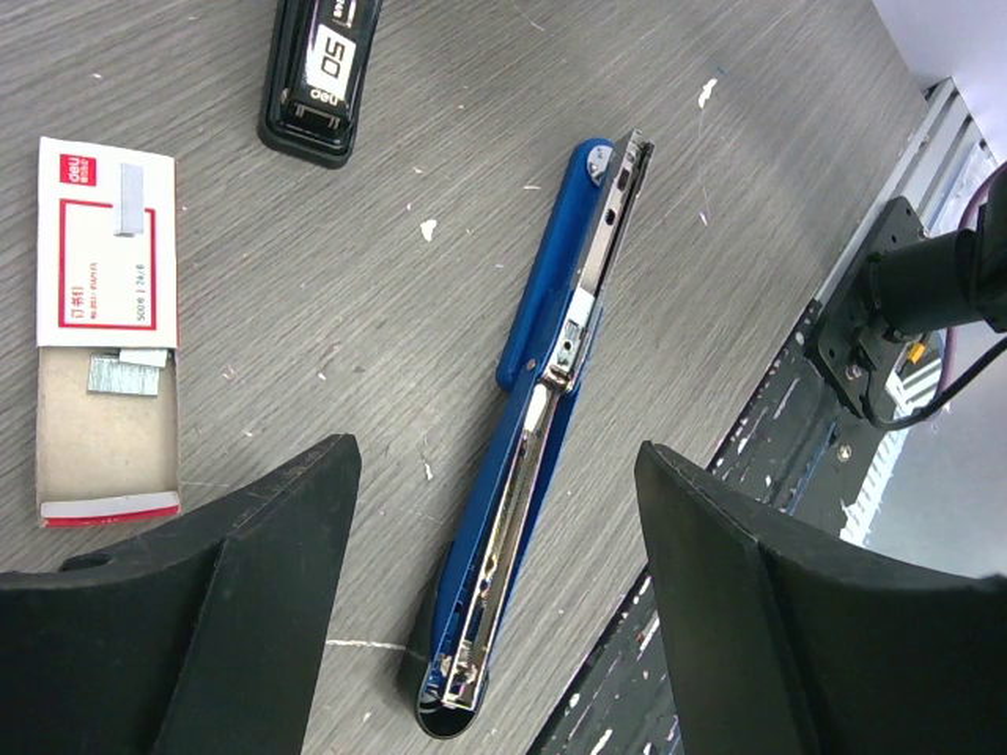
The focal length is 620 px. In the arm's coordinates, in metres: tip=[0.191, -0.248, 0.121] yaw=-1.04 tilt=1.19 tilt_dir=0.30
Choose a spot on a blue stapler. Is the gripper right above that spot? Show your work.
Blue stapler: at (446, 667)
Going straight down, the gripper lands at: (360, 480)
Gap right in the image ~ 0.028 m
Gap up in the image ~ -0.066 m
Image right, in the arm's axes = (cos(yaw), sin(yaw)) = (cos(-1.04), sin(-1.04)) = (0.506, -0.862)
Image up, in the arm's axes = (-sin(yaw), cos(yaw)) = (0.862, 0.506)
Move = gap right * image right + gap up * image up = 0.028 * (0.506, -0.862) + (-0.066) * (0.862, 0.506) = (-0.043, -0.058) m
Target = tip + move = (0.191, -0.248) + (-0.043, -0.058) = (0.148, -0.306) m
Length of the move = sqrt((-0.043)**2 + (-0.058)**2) = 0.072 m
Lined up (within 0.02 m)? 0.072 >= 0.02, so no
